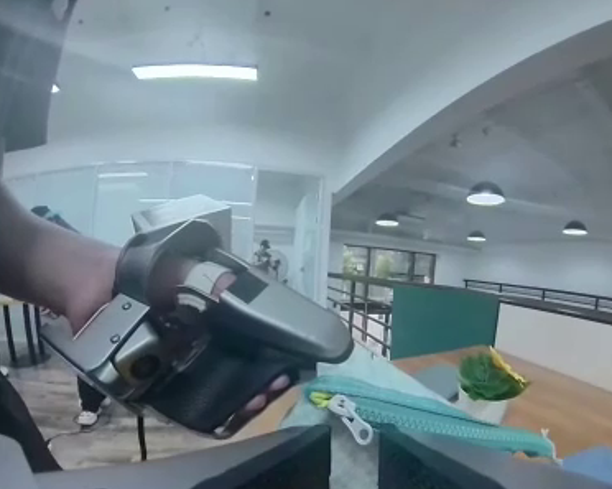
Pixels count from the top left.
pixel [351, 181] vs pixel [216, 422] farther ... pixel [351, 181]
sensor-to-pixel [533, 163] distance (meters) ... 3.17
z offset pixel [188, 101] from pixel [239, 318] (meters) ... 3.00
